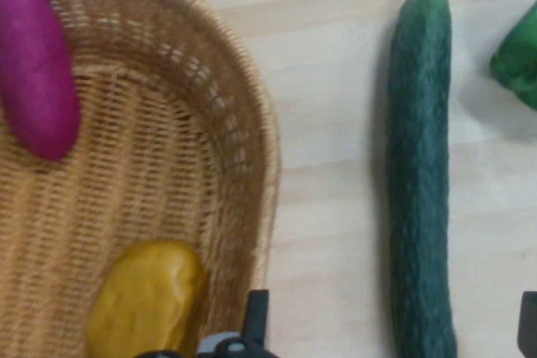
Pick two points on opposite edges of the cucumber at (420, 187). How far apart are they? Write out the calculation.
Actual size ≈ 3.7 cm
Edge pixels: (387, 189), (448, 187)
Apparent size = sqrt((448 - 387)^2 + (189 - 187)^2) = 61 px
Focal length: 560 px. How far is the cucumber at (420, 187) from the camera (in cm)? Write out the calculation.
Distance = focal length * actual size / apparent size = 560 * 3.7 / 61 = 34.0 cm
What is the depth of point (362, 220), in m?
0.362
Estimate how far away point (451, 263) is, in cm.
35.6
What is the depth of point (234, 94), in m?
0.326
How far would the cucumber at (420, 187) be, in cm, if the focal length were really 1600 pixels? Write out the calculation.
Distance = focal length * actual size / apparent size = 1600 * 3.7 / 61 = 97.0 cm
